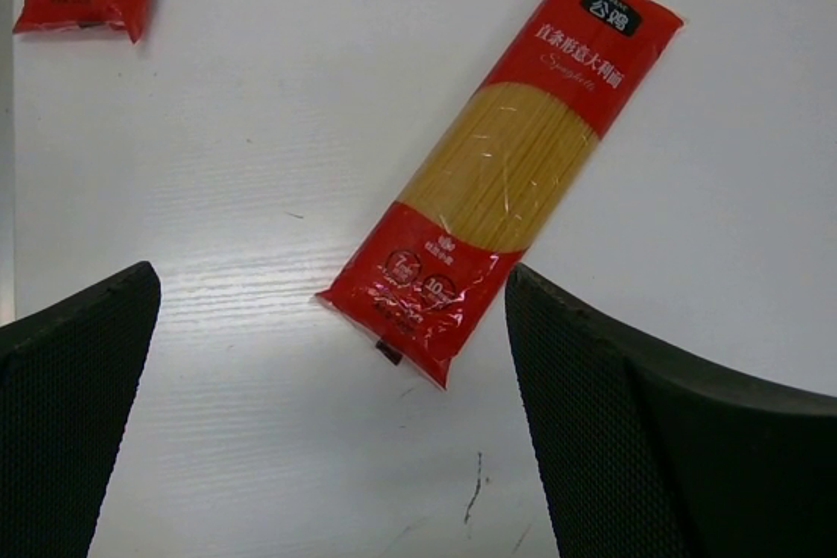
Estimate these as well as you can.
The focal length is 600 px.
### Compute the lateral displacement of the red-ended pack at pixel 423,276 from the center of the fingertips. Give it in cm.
right 4.6 centimeters

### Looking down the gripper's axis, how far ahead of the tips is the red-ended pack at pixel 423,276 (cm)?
10.5 centimeters

